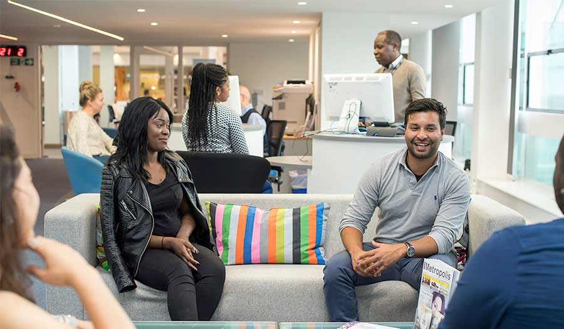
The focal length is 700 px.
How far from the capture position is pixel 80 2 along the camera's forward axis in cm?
861

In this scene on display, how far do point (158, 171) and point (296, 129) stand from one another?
21.0 ft

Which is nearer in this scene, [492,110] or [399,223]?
[399,223]

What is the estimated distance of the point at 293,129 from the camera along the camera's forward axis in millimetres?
9609

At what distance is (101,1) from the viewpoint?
28.0 ft

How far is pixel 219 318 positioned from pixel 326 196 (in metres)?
0.87

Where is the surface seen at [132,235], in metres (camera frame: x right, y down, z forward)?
(-0.65, 0.31, 3.04)

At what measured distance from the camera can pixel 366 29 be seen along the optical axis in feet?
31.1

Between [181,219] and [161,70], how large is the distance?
46.2ft

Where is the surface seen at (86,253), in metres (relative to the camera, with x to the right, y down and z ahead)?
(-0.89, 0.40, 3.16)

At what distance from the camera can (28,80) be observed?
13.8m

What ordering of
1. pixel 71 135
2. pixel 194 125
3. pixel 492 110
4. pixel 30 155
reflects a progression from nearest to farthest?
pixel 194 125 < pixel 71 135 < pixel 492 110 < pixel 30 155

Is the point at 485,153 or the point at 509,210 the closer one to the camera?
the point at 509,210

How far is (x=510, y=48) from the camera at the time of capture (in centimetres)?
912

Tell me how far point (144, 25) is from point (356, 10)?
4001 mm

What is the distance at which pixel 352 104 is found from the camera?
501cm

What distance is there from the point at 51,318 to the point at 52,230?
2139 mm

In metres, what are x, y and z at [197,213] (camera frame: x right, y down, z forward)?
(-0.39, 0.23, 3.24)

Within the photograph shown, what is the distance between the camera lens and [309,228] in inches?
137

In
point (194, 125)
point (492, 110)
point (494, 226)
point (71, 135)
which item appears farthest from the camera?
point (492, 110)

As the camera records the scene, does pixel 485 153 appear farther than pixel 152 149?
Yes

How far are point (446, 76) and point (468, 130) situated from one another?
1.11 meters

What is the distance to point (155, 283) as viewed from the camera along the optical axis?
9.95 feet
